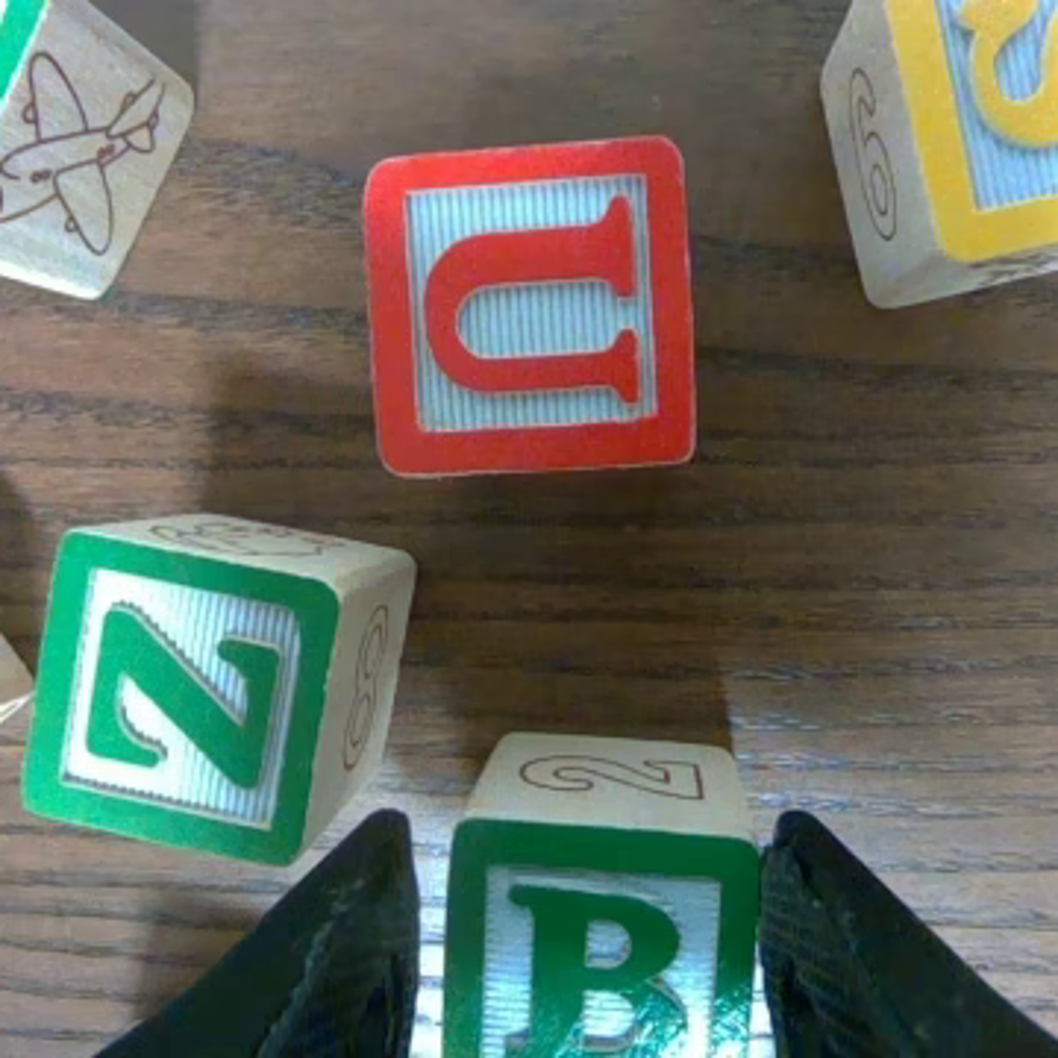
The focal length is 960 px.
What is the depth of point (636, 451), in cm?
8.9
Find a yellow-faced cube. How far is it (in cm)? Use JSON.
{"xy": [1050, 130], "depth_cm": 8.5}
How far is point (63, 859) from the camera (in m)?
0.128
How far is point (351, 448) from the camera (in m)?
0.122
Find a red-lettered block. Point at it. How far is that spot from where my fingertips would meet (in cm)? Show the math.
Where the fingertips would meet: at (567, 868), depth ≈ 9.5 cm
Red-lettered block: at (527, 236), depth ≈ 8.8 cm
Forward = object depth - fingertip depth = 8.8 - 9.5 = -0.7 cm
Right of the fingertips ≈ -0.4 cm
Down from the fingertips ≈ -6.1 cm
Distance = √(forward² + right² + down²) = √((-0.7)² + (-0.4)² + (-6.1)²) = 6.2 cm
